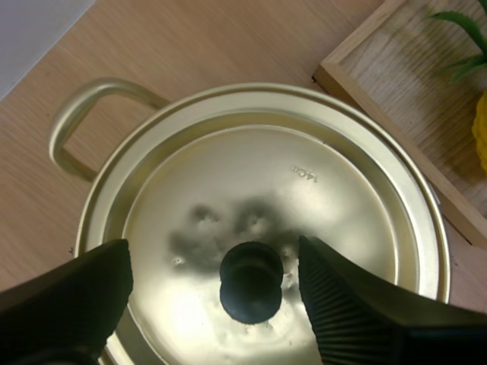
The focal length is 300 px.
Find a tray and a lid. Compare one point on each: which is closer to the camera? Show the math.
Tray: pixel (384, 70), depth ≈ 19.5 cm
Lid: pixel (266, 163), depth ≈ 13.8 cm
Comparison: 13.8 < 19.5
Answer: lid
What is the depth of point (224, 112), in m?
0.135
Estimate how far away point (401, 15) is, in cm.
19.2
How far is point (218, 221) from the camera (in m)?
0.139
